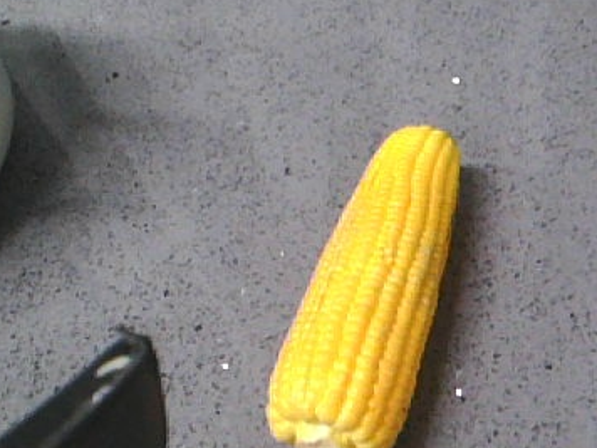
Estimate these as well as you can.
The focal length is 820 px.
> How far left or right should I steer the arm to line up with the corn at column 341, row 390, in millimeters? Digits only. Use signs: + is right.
-15
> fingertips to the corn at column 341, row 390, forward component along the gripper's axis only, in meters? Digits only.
0.134
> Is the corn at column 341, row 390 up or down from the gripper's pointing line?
down
